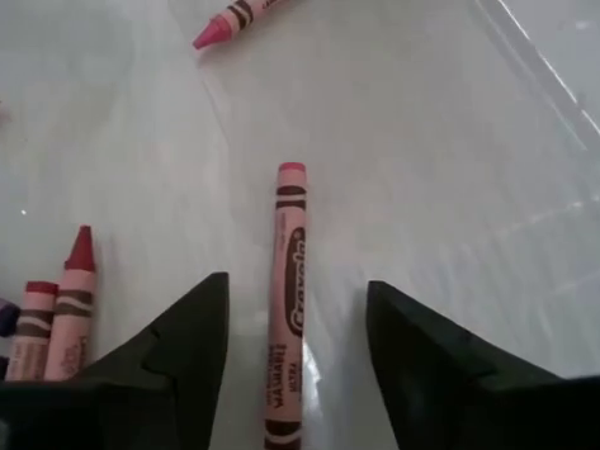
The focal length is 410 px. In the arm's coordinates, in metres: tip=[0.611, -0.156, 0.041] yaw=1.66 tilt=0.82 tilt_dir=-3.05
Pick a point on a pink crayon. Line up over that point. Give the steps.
Pink crayon: pixel (286, 316)
Where the gripper would land: (293, 298)
Gap right in the image ~ -0.003 m
Gap up in the image ~ -0.006 m
Image right, in the arm's axes = (cos(yaw), sin(yaw)) = (cos(1.66), sin(1.66)) = (-0.089, 0.996)
Image up, in the arm's axes = (-sin(yaw), cos(yaw)) = (-0.996, -0.089)
Move = gap right * image right + gap up * image up = -0.003 * (-0.089, 0.996) + (-0.006) * (-0.996, -0.089) = (0.006, -0.002) m
Target = tip + move = (0.611, -0.156) + (0.006, -0.002) = (0.617, -0.158) m
Length of the move = sqrt(0.006**2 + (-0.002)**2) = 0.006 m
Lined up before moving (within 0.02 m)? 0.006 < 0.02, so yes
